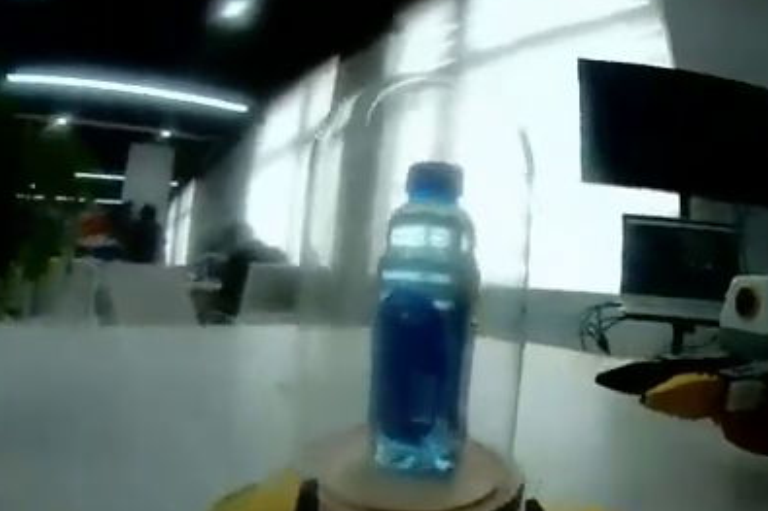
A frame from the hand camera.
Input: Measure longest side of the bottle. In centimetres, please. Just the number.
Output: 21
Input: Looking at the bottle, how wide is it, in centimetres? Just the number.
Output: 6
Input: What depth does the camera see the dark monitor @ 681,133 at, in centimetres? Just the number.
Output: 92
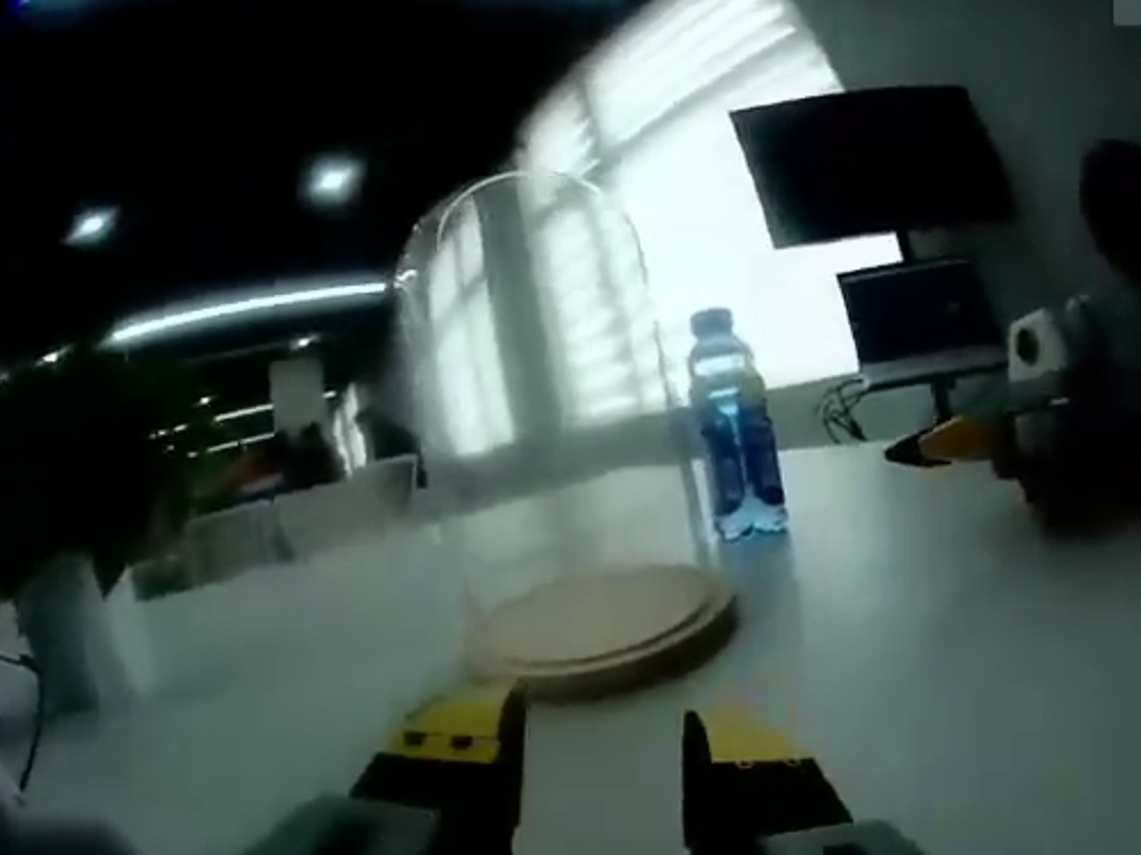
Input: What depth does the camera see the bottle @ 728,392 at, in centimetres? Just the number.
Output: 42
